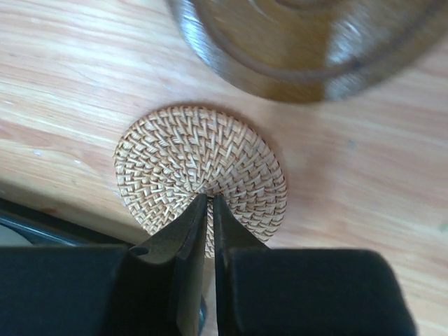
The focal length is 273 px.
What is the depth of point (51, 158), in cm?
17.2
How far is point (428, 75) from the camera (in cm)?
10.5
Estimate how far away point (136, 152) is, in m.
0.15
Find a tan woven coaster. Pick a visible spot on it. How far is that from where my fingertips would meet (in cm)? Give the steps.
Where the fingertips would meet: at (210, 202), depth ≈ 14.9 cm
Tan woven coaster: at (199, 164), depth ≈ 14.3 cm
Ahead = object depth − fingertip depth = 14.3 − 14.9 = -0.6 cm
Right of the fingertips ≈ -0.5 cm
Down from the fingertips ≈ -2.0 cm
Straight-line distance = √(ahead² + right² + down²) = √((-0.6)² + (-0.5)² + (-2.0)²) = 2.1 cm
